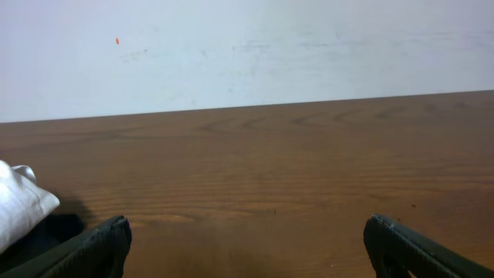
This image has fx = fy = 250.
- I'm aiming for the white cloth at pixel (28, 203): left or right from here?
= left
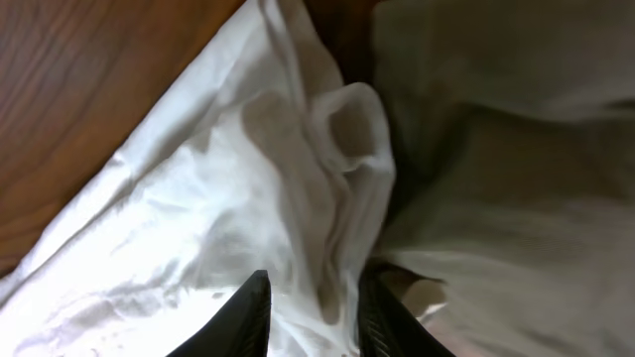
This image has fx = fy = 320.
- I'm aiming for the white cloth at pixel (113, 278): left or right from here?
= left
